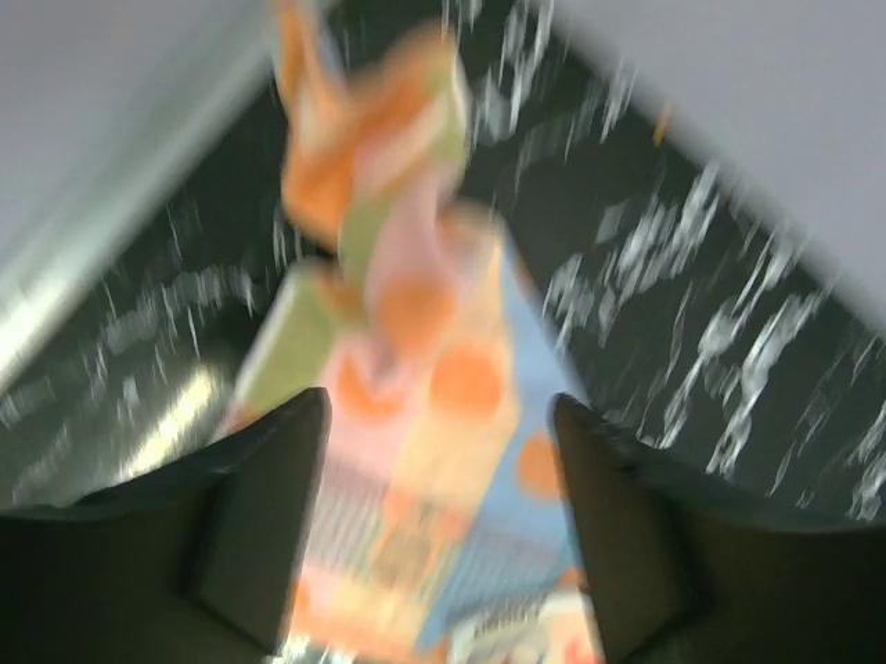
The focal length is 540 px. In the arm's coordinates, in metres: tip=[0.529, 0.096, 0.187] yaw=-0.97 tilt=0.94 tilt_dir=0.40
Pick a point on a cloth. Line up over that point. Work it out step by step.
Cloth: at (440, 522)
Going straight down, the gripper lands at: (364, 382)
Offset right in the picture ~ 0.047 m
Offset up in the picture ~ -0.082 m
Picture right, in the arm's axes = (cos(yaw), sin(yaw)) = (cos(-0.97), sin(-0.97)) = (0.565, -0.825)
Picture up, in the arm's axes = (-sin(yaw), cos(yaw)) = (0.825, 0.565)
Move = offset right * picture right + offset up * picture up = 0.047 * (0.565, -0.825) + (-0.082) * (0.825, 0.565) = (-0.041, -0.085) m
New position = tip + move = (0.529, 0.096) + (-0.041, -0.085) = (0.488, 0.011) m
Length of the move = sqrt((-0.041)**2 + (-0.085)**2) = 0.094 m
Already lined up (within 0.02 m)? 0.094 >= 0.02, so no
